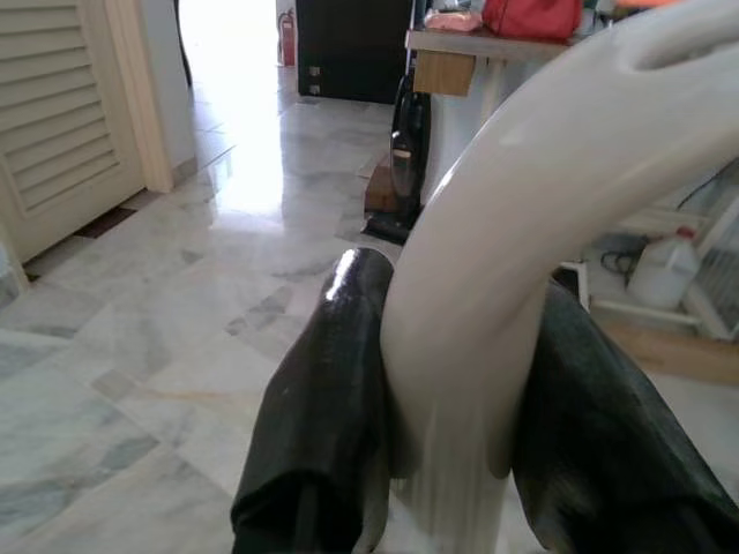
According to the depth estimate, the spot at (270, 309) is 1278 mm from the camera.
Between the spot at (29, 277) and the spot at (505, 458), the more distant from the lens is the spot at (29, 277).
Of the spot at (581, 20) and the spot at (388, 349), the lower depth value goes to the spot at (388, 349).
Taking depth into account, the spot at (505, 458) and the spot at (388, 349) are 27 mm apart.
